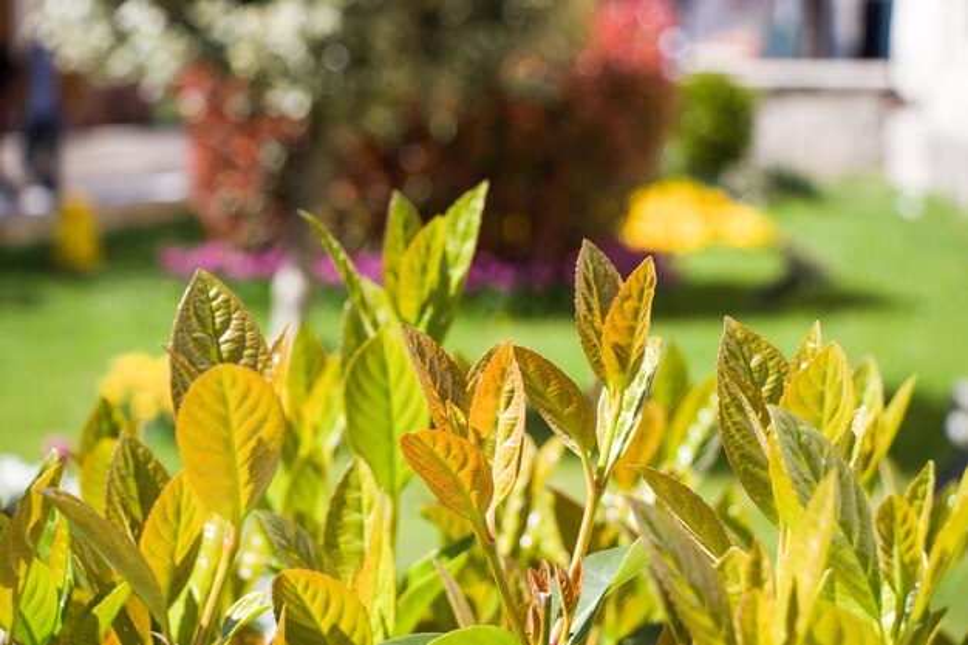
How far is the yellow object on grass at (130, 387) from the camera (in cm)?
502.7
